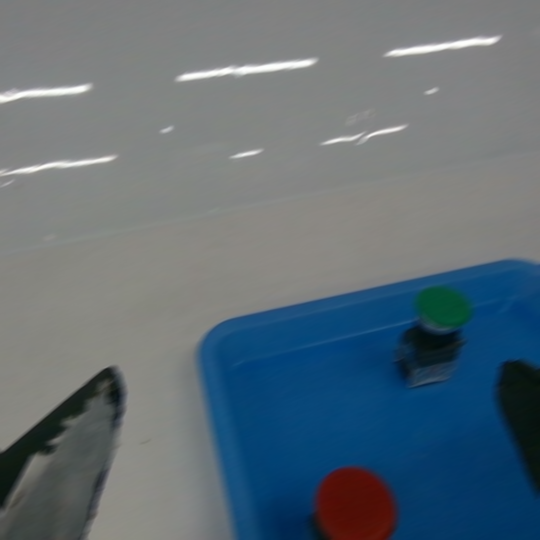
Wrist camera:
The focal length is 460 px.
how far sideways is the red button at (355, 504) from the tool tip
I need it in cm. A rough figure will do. Right by 3 cm.
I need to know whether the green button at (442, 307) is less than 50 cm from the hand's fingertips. Yes.
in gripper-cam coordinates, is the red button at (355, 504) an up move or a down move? Down.
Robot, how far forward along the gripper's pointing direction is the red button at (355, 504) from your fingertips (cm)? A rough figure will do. 5 cm.
